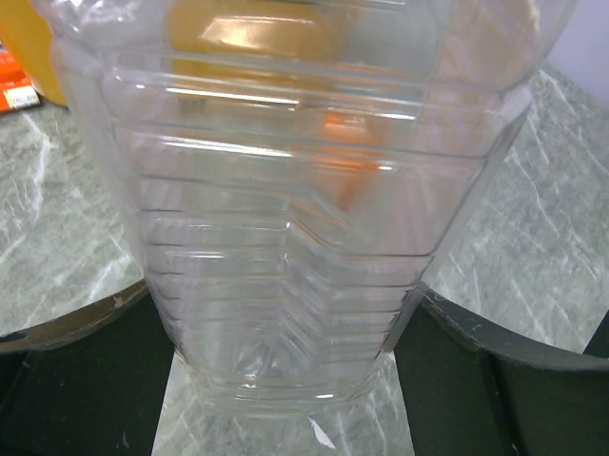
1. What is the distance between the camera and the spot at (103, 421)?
It's roughly 0.086 m from the lens.
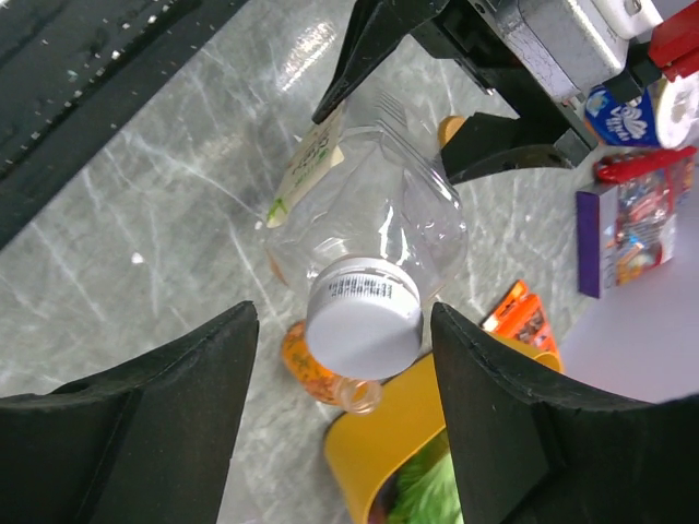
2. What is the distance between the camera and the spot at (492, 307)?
It's roughly 0.621 m from the lens.
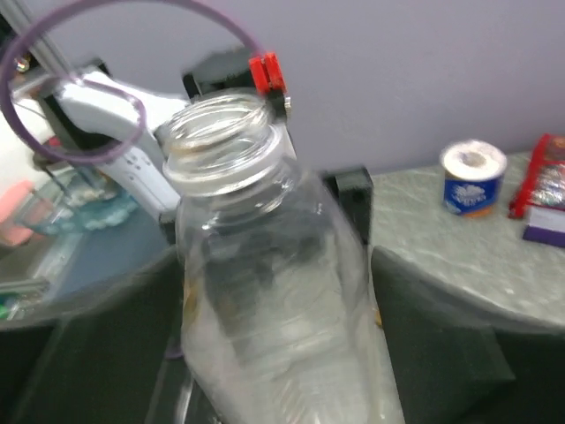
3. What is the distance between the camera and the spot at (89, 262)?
It's roughly 0.862 m from the lens.
